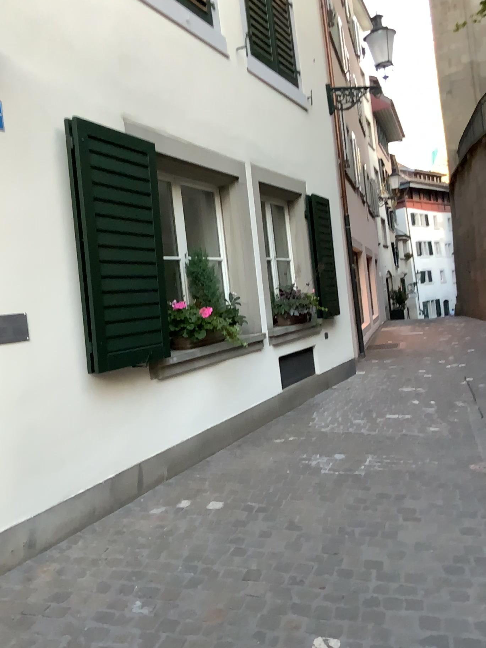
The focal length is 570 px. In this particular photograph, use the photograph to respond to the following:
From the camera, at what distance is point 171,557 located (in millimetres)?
2775

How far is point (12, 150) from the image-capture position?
296cm

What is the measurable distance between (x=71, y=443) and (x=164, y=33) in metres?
3.17

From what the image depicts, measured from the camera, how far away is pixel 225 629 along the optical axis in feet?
7.21

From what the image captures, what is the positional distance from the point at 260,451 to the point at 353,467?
83 cm

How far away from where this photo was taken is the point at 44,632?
2.24 meters

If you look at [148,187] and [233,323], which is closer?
[148,187]

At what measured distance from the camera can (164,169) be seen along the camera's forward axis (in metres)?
4.65

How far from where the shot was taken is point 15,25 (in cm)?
305

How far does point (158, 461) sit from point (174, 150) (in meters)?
2.38

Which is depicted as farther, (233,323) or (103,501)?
(233,323)

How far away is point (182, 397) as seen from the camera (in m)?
4.31

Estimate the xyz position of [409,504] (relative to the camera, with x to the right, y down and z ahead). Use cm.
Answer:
(95, 103, 325)

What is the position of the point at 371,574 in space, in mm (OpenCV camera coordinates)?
(573, 1113, 2539)

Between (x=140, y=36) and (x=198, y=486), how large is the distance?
3.19 m

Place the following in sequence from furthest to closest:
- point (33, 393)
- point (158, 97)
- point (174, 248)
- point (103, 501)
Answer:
point (174, 248), point (158, 97), point (103, 501), point (33, 393)

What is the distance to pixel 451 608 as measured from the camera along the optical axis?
226 cm

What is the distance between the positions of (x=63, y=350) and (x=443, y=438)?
116 inches

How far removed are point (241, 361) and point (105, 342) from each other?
176 centimetres

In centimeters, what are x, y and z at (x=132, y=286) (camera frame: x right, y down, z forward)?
(-71, -24, 363)

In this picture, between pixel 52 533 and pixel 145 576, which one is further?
pixel 52 533

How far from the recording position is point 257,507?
10.9 ft

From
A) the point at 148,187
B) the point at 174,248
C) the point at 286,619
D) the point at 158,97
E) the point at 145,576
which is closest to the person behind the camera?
the point at 286,619
